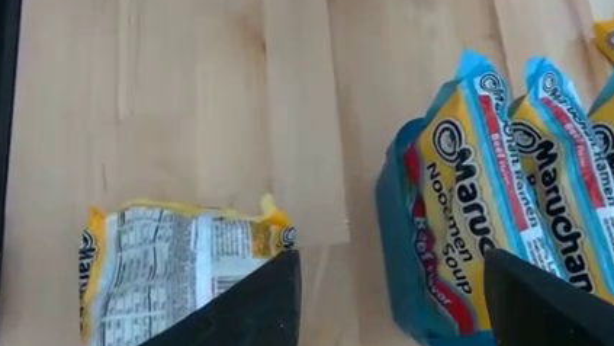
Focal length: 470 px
- How much further from the lens than the face-down yellow-orange packet at (176, 278) is the blue tray at (402, 263)? Reply in plain English.
- Depth difference is 3.6 cm.
- how far is the face-down yellow-orange packet at (176, 278) from the spot at pixel (10, 99) in real life
Reply in plain English.
- That's roughly 15.3 cm.
- distance camera the spot at pixel (10, 99)
Reply in plain English.
- 28.9 cm or so.
- Based on this photo, what's the distance between the spot at pixel (186, 214) and the blue tray at (402, 263)? Reply in plain English.
- Roughly 12.1 cm.
- Please tell me the depth of the spot at pixel (486, 279) as seen from the camera. Reply in plain English.
- It's 10.2 cm away.
- Can you estimate how far the spot at pixel (472, 133) is from the spot at pixel (315, 345)? Reply in plain English.
- About 14.9 cm, straight-line.
